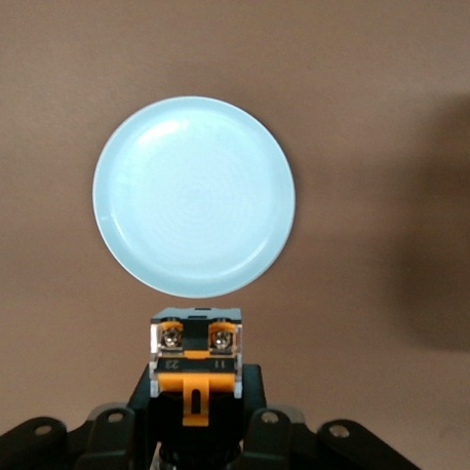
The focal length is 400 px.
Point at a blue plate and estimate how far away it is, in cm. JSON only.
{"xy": [195, 185], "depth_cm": 37.6}
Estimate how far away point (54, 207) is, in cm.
39.0
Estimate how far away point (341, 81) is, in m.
0.352
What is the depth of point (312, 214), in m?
0.386
